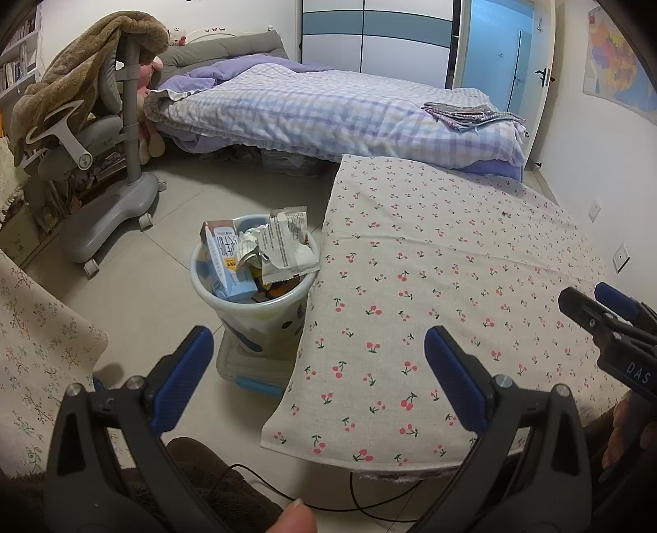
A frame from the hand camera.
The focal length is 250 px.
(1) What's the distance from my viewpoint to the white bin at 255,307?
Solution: 28.5 cm.
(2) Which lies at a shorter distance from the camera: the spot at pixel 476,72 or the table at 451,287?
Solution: The table at 451,287.
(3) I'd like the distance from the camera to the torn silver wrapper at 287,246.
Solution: 32.0 cm.
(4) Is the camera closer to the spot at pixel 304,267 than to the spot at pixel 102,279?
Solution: Yep.
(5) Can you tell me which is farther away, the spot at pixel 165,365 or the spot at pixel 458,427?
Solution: The spot at pixel 458,427.
